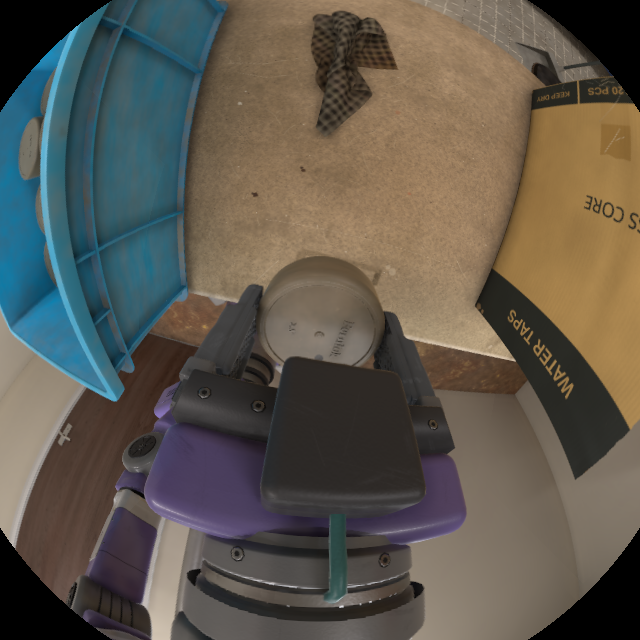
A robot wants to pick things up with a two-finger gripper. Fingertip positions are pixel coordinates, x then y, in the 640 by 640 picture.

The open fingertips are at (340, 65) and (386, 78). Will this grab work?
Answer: No

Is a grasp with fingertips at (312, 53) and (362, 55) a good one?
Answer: Yes

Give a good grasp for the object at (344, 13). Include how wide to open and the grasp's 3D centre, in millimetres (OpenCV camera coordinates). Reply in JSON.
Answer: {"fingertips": [[306, 82], [367, 65]], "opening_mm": 87, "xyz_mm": [23, -320, 173]}

